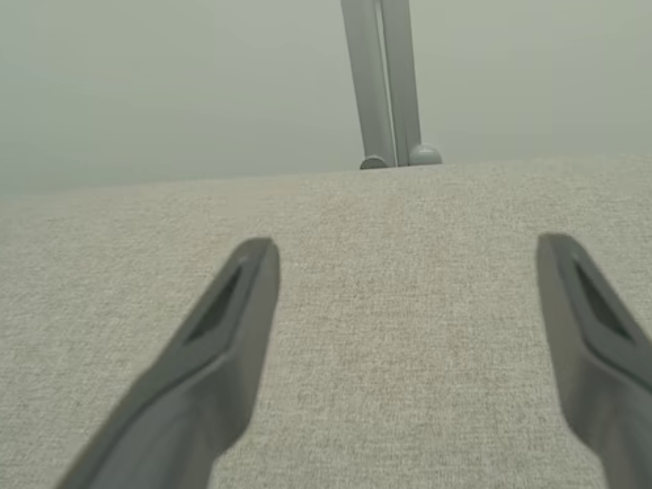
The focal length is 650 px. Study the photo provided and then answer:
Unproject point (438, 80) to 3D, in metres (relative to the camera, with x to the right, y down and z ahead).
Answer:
(0.132, -0.192, 0.742)

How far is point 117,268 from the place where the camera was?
0.390 meters

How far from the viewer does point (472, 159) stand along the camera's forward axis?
0.786m

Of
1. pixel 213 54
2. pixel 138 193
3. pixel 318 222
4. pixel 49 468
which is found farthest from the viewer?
pixel 213 54

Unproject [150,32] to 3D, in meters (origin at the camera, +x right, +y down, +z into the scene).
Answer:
(-0.202, -0.246, 0.755)

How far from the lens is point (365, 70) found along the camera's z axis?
0.744 meters

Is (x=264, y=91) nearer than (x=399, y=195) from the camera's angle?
No

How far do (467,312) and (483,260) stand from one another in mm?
45

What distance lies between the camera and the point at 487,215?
0.381 m

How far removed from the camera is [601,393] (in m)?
0.081

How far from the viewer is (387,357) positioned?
0.946 feet

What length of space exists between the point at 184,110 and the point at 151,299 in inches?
19.42

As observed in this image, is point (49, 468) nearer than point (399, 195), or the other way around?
point (49, 468)

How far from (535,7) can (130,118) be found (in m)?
0.502

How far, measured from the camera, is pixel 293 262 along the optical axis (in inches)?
14.34

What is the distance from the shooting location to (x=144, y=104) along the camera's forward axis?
31.69 inches

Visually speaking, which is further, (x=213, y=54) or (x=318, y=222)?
(x=213, y=54)

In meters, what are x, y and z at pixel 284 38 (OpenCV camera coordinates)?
(-0.047, -0.236, 0.736)

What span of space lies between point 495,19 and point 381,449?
1.881 feet

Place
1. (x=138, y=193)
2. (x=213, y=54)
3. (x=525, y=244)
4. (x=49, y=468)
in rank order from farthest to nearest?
(x=213, y=54), (x=138, y=193), (x=525, y=244), (x=49, y=468)

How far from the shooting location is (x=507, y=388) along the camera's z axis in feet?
0.862

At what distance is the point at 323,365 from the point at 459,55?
530 millimetres

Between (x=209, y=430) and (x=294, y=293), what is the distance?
0.842ft
